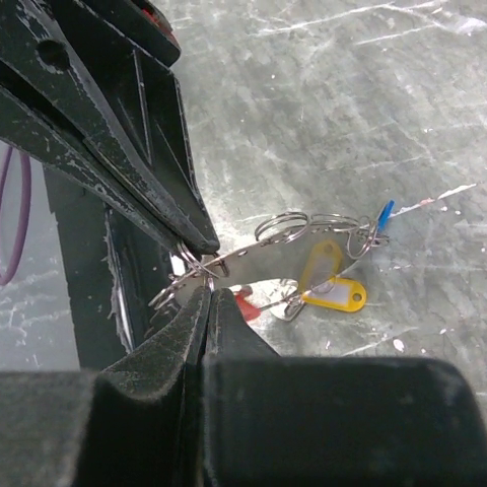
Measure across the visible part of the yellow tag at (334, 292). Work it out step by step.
True size ≈ 3.5 cm
Opposite edges: (315, 289), (366, 299)
Apparent size = sqrt((366 - 315)^2 + (299 - 289)^2) = 52 px
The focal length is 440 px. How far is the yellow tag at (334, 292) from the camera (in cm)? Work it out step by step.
Depth = focal length * true size / apparent size = 440 * 3.5 / 52 = 29.6 cm
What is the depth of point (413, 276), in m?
0.29
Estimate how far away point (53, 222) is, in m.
0.42
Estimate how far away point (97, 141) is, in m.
0.14
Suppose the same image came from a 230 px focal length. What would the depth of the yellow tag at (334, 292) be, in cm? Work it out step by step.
Depth = focal length * true size / apparent size = 230 * 3.5 / 52 = 15.5 cm
